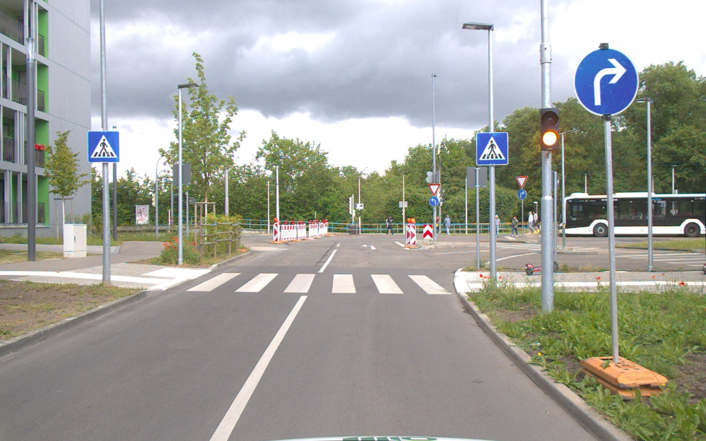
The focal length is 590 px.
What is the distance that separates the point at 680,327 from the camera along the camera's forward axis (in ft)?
22.1

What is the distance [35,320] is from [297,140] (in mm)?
59123

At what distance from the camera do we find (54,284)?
11.6 metres

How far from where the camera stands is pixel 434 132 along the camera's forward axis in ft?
122

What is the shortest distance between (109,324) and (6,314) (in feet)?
4.54

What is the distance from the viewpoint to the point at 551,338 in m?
7.04

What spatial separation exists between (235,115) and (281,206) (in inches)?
1761

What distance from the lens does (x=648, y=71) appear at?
5305mm

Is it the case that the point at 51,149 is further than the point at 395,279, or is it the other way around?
the point at 51,149

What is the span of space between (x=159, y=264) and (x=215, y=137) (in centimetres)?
590

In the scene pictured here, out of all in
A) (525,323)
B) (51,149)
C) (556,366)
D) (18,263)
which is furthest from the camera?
(51,149)

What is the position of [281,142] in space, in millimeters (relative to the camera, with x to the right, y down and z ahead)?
(-9204, -8497, 70861)

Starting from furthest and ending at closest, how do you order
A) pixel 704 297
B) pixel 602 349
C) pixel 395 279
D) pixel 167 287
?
pixel 395 279 → pixel 167 287 → pixel 704 297 → pixel 602 349

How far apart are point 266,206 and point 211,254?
1898 inches

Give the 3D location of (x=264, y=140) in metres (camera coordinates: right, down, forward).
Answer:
(-11.33, -8.73, 71.56)

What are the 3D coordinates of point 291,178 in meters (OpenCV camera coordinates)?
(-7.68, -4.17, 67.75)

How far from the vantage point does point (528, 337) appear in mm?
7349

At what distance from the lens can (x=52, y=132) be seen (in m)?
31.8

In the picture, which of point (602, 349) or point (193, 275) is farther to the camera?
point (193, 275)

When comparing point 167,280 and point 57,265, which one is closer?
point 167,280

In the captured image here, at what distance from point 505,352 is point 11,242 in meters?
24.9

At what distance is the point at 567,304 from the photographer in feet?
31.8

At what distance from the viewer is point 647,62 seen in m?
5.35
